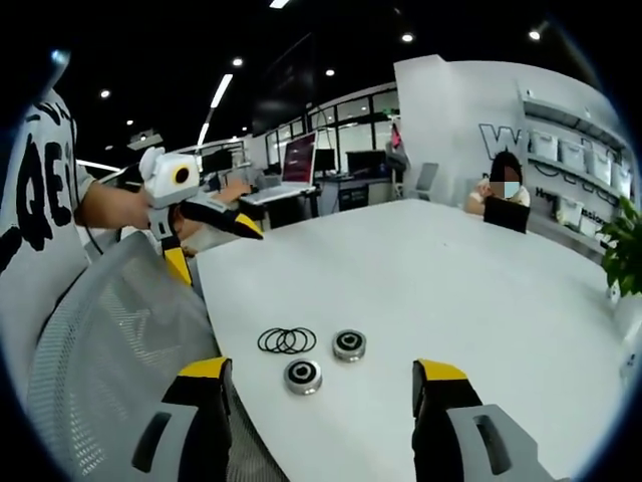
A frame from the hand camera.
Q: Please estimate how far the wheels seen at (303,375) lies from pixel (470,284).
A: 37 cm.
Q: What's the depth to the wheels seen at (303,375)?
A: 21 cm.
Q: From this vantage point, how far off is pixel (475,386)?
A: 17 cm.
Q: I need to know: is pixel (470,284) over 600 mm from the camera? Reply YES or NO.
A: NO.
